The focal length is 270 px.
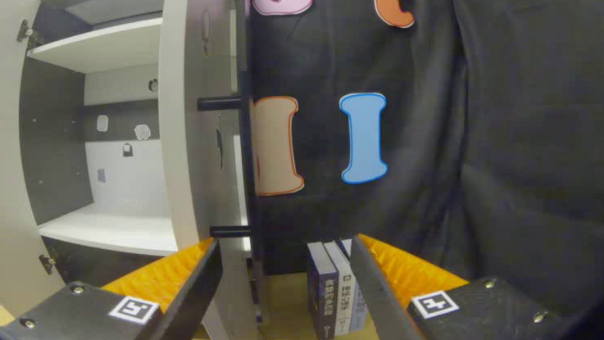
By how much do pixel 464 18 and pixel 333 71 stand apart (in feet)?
1.862

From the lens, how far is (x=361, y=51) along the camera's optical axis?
0.693 meters

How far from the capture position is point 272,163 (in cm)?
73.6

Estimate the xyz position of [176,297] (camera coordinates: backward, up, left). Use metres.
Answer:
(-0.086, -0.062, 0.048)

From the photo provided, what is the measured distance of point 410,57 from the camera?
0.708 m

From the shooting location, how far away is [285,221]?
2.542 feet

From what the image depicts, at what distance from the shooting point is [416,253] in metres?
0.840

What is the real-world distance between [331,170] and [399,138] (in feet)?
0.780

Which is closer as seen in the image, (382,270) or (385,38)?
(382,270)

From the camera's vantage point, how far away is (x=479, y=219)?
684 mm

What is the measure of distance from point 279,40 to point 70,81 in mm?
638

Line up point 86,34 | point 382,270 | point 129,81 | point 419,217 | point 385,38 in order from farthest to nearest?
point 419,217, point 385,38, point 129,81, point 86,34, point 382,270

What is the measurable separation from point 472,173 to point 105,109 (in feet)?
3.724

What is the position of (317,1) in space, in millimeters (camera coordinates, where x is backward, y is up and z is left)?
(-654, 594, -62)

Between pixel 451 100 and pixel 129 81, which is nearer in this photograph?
pixel 129 81

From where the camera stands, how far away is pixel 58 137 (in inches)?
17.63

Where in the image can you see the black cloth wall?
(533, 143)

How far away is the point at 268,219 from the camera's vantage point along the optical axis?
2.517ft
